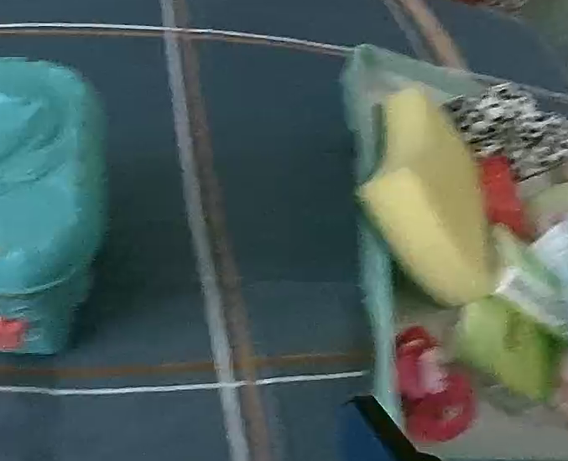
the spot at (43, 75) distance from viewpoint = 14.0 centimetres.
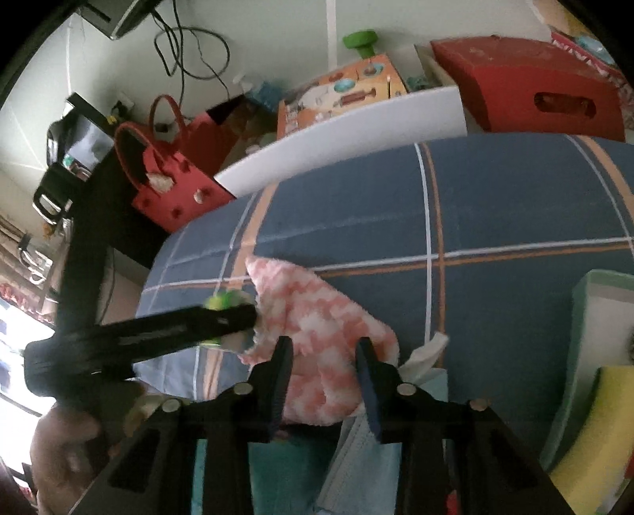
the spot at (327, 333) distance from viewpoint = 15.0 centimetres.
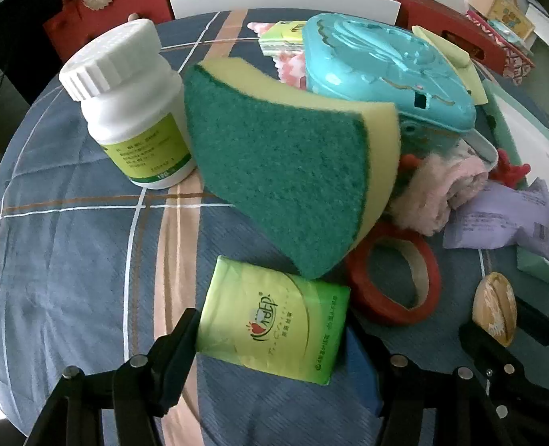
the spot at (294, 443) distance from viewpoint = 9.0 centimetres.
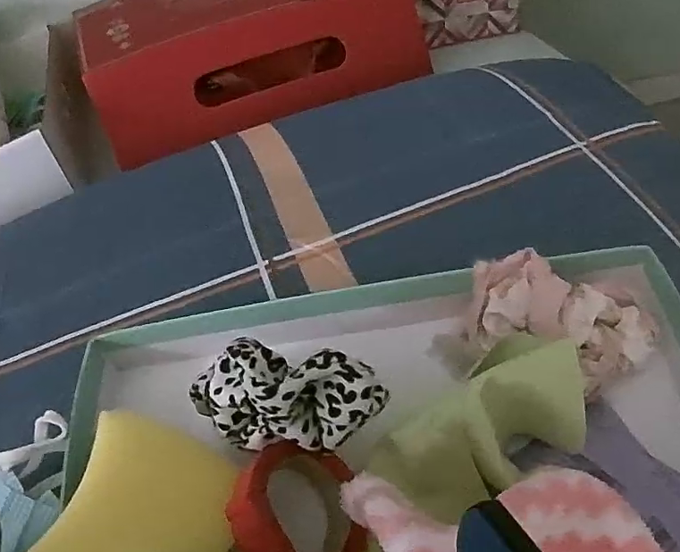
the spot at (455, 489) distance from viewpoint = 19.8 centimetres.
